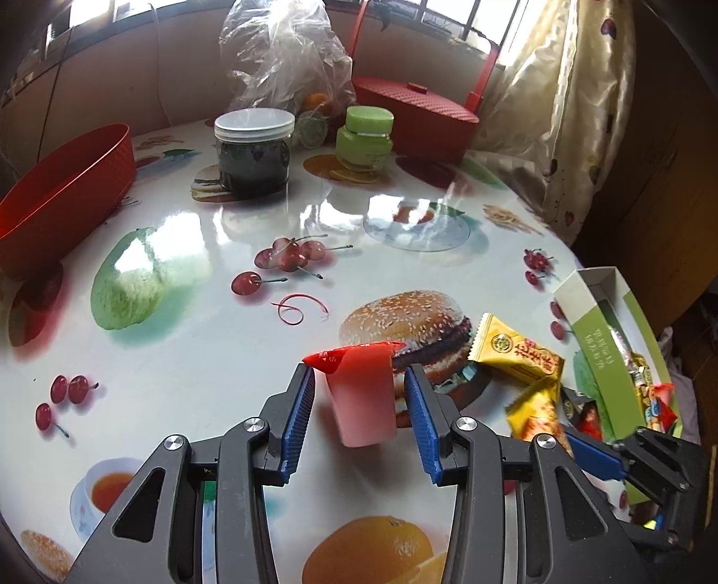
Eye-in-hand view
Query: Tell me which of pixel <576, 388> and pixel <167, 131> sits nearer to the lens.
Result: Pixel <576, 388>
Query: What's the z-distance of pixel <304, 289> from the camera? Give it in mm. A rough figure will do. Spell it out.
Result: One hundred sixty-six millimetres
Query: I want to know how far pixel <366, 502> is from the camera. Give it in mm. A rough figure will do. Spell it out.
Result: One hundred three millimetres
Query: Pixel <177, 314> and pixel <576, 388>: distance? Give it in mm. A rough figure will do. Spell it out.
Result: Two hundred ninety-three millimetres
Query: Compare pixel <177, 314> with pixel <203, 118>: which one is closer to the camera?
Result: Pixel <177, 314>
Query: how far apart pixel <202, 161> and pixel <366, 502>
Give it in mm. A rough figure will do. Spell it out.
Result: Three hundred twenty-three millimetres
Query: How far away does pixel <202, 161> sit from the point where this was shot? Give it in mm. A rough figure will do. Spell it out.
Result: Two hundred thirty-four millimetres
